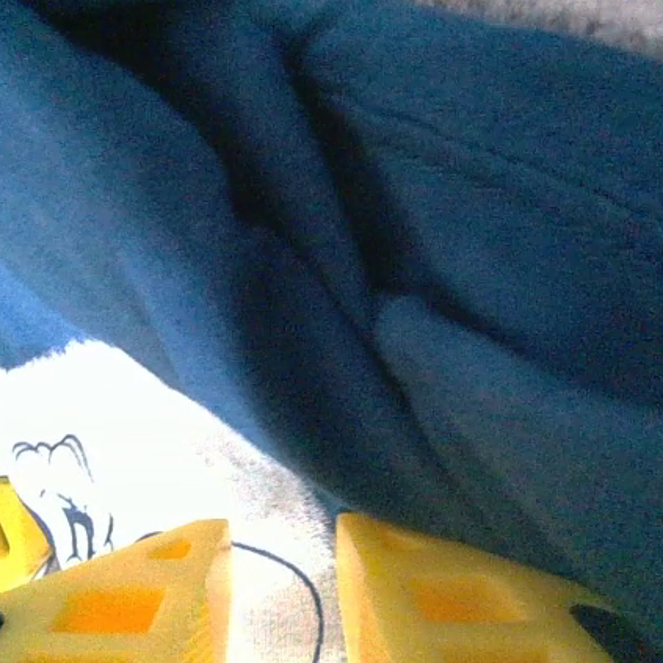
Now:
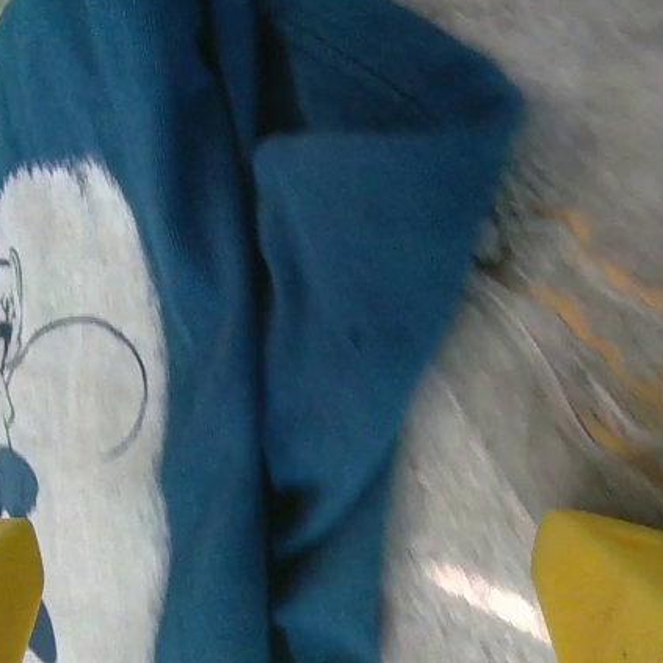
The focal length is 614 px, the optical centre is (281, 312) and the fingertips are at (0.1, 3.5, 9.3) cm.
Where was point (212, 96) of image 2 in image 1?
[282, 255]
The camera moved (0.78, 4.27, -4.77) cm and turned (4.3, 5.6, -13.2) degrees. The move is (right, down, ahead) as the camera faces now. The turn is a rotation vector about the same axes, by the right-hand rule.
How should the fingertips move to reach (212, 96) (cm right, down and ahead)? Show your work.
Match in image 1: (282, 255)
Lens distortion: small
Without the rotation = (282, 255) rotated by (-4.3, -5.6, 13.2) degrees = (230, 296)
Shift in y = 296 - 96 = 200 px
Pixels from centre = 296 - 312 = -16 px
Depth = (focal length · move down - pixels from centre · move ahead) / shift = (614 · 4.27 - (-16) · (-4.77)) / 200 = (2621.78 - 76.32) / 200 = 2545.46 / 200 = 12.7 cm
Right of the camera = (x - centre x) · depth / focal length = (212 - 281) · 12.7 / 614 = -1.4 cm
Down from the camera = (y - centre y) · depth / focal length = (96 - 312) · 12.7 / 614 = -4.5 cm
From the fingertips = (right, down, depth) - fingertips = (-1.4, -4.5, 12.7) - (0.1, 3.5, 9.3) = (-1.5, -8.0, 3.4) cm
Is that point where the fingertips would close? no
